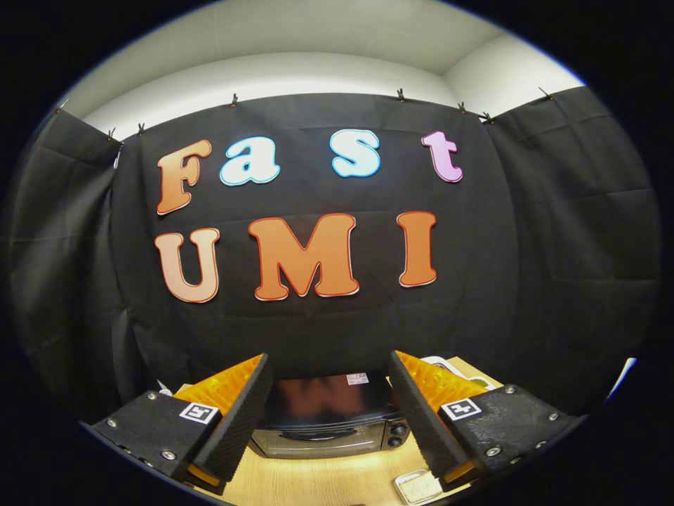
Looking through the camera, the point at (378, 400) is about 36 cm away.
The distance between the lens and the point at (483, 328) is 81 cm.
The depth of the point at (425, 263) is 78 cm.
From the lens, the point at (466, 320) is about 80 cm away.
From the viewpoint of this photo, the point at (416, 262) is 78 cm away.
From the lens, the point at (141, 320) is about 68 cm away.
